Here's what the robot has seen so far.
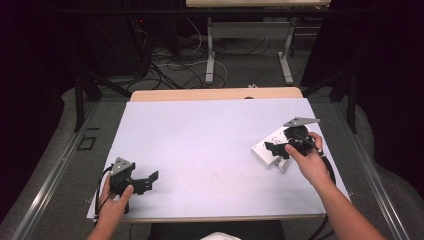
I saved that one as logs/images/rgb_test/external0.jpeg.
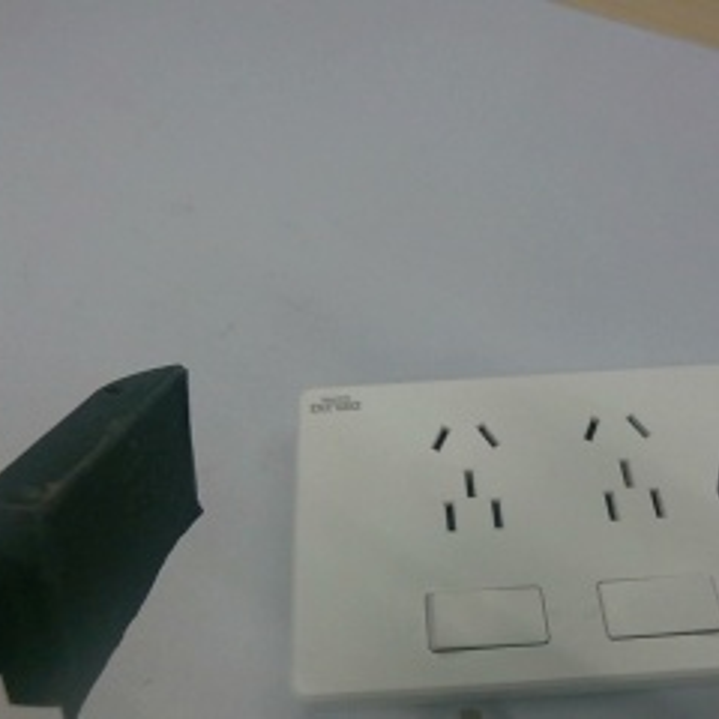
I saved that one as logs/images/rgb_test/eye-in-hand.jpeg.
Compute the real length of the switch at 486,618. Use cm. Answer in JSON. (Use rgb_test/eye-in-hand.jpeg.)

{"value_cm": 2.9}

